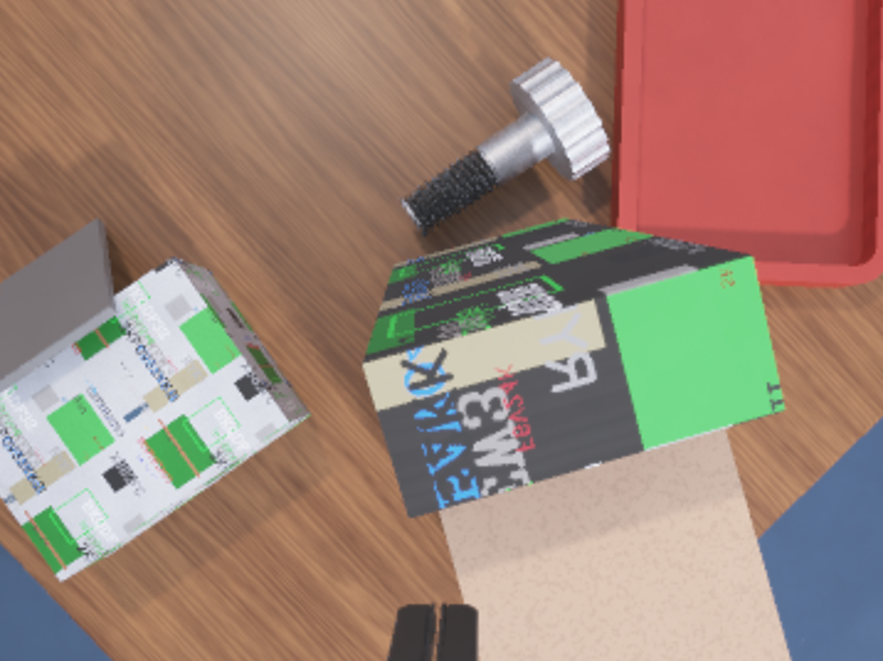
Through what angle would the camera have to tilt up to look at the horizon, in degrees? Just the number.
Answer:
88
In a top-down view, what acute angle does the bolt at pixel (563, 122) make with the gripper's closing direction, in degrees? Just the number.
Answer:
34
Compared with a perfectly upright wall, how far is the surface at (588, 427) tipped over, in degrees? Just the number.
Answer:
79
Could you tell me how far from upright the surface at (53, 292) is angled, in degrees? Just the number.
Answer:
40
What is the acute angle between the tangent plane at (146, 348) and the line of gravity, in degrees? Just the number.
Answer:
90
